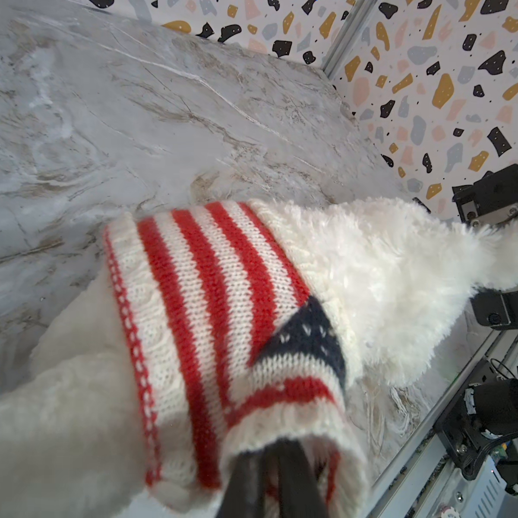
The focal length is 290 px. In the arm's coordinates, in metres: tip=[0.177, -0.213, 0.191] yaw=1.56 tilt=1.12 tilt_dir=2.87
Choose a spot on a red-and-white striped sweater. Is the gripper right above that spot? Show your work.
Red-and-white striped sweater: pixel (212, 292)
Spot straight below the gripper: (268, 441)
Error right in the picture ≈ -0.026 m
Error up in the picture ≈ 0.041 m
Picture right, in the arm's axes = (cos(yaw), sin(yaw)) = (cos(1.56), sin(1.56)) = (0.011, 1.000)
Picture up, in the arm's axes = (-sin(yaw), cos(yaw)) = (-1.000, 0.011)
Move = error right × picture right + error up × picture up = -0.026 × (0.011, 1.000) + 0.041 × (-1.000, 0.011) = (-0.041, -0.026) m
Goal = tip + move = (0.177, -0.213) + (-0.041, -0.026) = (0.136, -0.239) m
Length of the move = √((-0.041)² + (-0.026)²) = 0.049 m
Lined up (within 0.02 m)? 0.049 ≥ 0.02, so no
